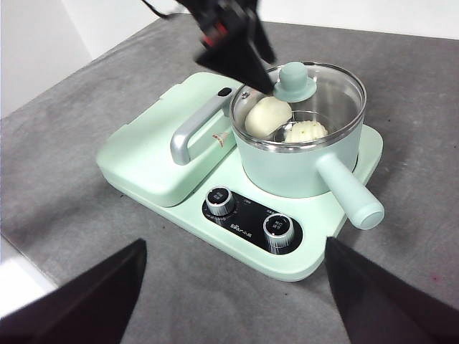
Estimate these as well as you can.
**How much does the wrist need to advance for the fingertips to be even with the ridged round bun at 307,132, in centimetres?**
26.3 centimetres

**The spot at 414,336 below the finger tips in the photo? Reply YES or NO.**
YES

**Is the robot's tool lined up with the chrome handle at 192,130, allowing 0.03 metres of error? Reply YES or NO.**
NO

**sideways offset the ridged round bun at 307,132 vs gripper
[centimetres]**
right by 8.4 centimetres

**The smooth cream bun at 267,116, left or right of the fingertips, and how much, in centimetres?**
right by 4.0 centimetres

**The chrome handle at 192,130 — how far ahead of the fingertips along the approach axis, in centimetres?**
30.4 centimetres

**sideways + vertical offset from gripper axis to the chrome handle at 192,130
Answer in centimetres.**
left by 5.5 centimetres, then down by 3.0 centimetres

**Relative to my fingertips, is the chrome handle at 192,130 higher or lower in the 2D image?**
higher

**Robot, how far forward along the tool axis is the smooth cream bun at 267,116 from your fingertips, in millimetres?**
305 millimetres

